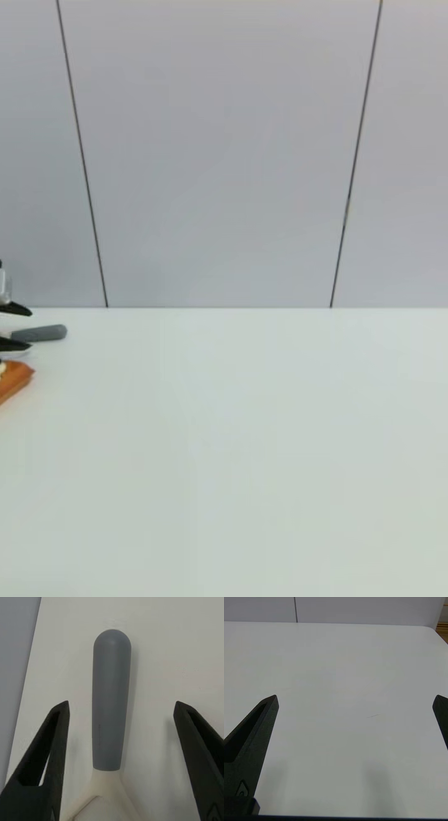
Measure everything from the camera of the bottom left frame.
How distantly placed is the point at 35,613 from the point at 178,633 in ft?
0.42

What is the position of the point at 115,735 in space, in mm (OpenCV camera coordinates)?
(2, 16, 147)

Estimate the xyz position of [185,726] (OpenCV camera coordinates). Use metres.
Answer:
(0.036, 0.009, 0.119)

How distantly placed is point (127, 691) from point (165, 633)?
0.144ft

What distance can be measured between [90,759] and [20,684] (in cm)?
9.5

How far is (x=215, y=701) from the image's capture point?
0.14 m

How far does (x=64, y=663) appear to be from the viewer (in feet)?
0.64

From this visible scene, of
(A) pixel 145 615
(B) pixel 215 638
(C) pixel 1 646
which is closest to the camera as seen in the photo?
(B) pixel 215 638

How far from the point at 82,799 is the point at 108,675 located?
0.09 m

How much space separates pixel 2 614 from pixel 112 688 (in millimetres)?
112

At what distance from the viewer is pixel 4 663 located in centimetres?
19.6

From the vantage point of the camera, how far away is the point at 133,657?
166mm

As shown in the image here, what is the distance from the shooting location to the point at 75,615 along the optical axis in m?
0.19

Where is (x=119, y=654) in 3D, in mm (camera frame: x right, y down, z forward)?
(4, -32, 143)

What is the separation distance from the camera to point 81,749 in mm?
181

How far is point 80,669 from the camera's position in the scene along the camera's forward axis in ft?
0.61

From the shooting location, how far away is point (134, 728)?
161 millimetres

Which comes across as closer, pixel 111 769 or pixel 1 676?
pixel 111 769

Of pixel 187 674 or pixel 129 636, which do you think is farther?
pixel 129 636

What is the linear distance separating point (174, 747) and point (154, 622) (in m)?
0.08

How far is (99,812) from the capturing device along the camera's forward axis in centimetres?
16.8

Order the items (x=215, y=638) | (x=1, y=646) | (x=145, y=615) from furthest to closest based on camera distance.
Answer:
(x=1, y=646) > (x=145, y=615) > (x=215, y=638)

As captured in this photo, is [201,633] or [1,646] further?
[1,646]
